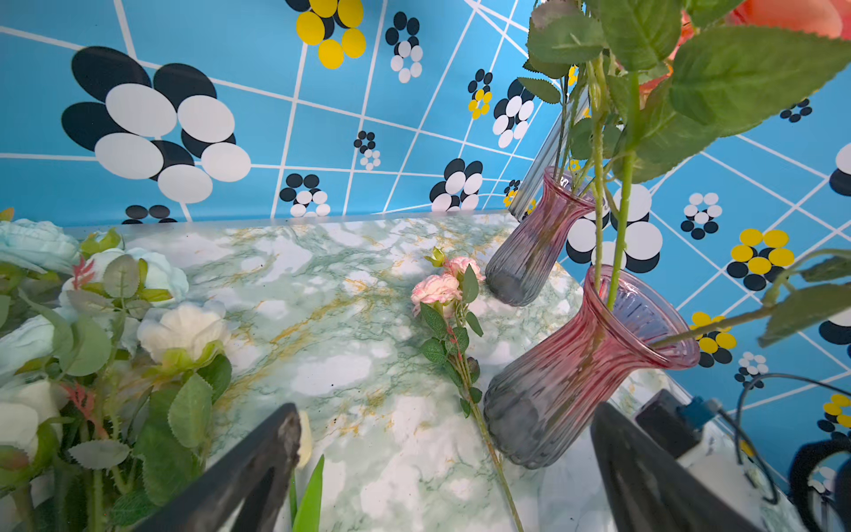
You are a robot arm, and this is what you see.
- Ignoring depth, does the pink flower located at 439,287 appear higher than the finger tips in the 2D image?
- Yes.
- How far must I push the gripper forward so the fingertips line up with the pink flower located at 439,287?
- 29 cm along the approach axis.
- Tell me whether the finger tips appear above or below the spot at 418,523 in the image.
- In the image, the finger tips are above the spot at 418,523.
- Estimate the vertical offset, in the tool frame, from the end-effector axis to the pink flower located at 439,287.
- It's 14 cm down in the gripper's frame.
